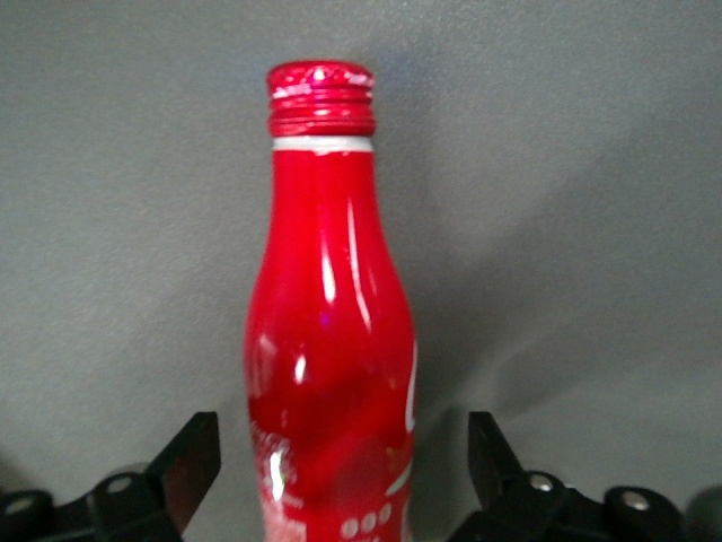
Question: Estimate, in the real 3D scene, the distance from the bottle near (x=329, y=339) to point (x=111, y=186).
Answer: Approximately 9.4 centimetres

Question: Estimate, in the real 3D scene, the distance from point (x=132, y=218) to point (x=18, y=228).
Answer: Approximately 4.1 centimetres

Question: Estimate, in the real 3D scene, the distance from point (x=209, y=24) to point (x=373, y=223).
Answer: Approximately 7.9 centimetres

